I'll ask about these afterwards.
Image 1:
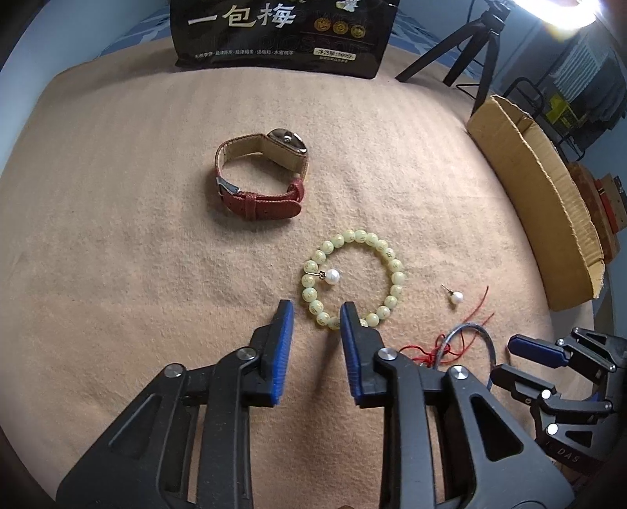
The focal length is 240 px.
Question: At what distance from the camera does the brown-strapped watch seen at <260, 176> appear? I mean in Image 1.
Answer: 6.0 inches

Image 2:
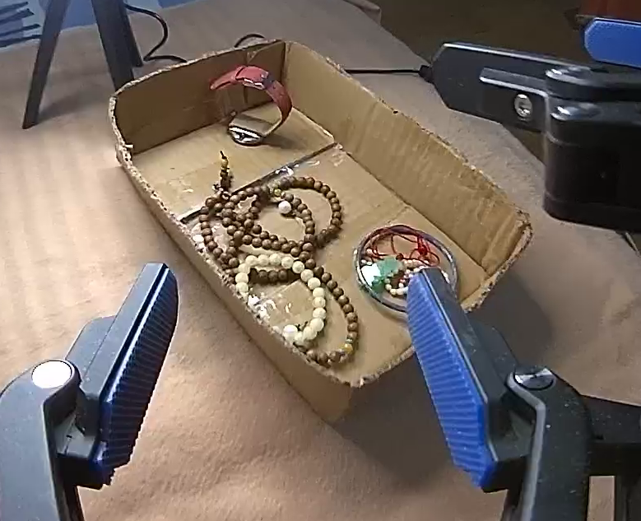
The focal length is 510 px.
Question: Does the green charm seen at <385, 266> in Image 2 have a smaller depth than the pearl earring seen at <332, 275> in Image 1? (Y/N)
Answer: N

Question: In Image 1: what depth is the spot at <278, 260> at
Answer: 5.3 inches

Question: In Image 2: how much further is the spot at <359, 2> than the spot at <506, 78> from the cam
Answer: 19.4 inches

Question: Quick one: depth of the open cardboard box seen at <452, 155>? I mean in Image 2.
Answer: 13.4 inches

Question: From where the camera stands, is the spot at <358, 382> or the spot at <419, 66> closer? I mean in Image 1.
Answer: the spot at <358, 382>

